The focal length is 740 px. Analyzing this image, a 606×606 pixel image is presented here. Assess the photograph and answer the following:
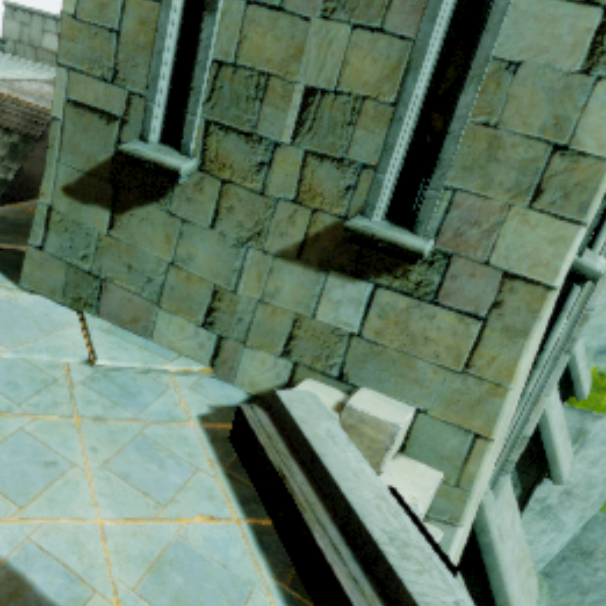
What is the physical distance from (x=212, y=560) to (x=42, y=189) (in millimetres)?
3277

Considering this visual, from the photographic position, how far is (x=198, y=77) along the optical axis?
15.6ft

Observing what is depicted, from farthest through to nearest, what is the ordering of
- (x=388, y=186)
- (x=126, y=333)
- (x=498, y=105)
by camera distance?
(x=126, y=333) → (x=388, y=186) → (x=498, y=105)

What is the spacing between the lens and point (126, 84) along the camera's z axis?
4.99m

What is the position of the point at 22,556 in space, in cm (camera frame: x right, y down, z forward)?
(-122, 110, 297)

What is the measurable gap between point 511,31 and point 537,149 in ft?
1.92

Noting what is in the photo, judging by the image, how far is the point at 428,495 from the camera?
171 inches

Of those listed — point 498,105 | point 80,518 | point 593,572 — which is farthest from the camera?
point 593,572

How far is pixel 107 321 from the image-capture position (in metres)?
5.36

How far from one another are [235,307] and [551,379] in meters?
2.62

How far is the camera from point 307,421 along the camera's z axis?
13.5 ft

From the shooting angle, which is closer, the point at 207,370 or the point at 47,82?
the point at 207,370

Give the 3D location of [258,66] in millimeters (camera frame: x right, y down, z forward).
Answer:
(-300, -1351, 4638)

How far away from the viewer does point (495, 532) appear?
20.4 ft

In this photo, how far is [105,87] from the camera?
505 centimetres

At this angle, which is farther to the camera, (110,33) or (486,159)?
(110,33)

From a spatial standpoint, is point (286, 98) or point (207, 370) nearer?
point (286, 98)

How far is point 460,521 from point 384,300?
144cm

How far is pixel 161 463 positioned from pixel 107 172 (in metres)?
2.23

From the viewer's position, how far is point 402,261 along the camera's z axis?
447 cm

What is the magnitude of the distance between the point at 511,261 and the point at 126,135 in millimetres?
2577

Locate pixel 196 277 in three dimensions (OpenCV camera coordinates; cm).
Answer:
(-75, -15, 506)

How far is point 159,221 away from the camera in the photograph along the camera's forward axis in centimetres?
510
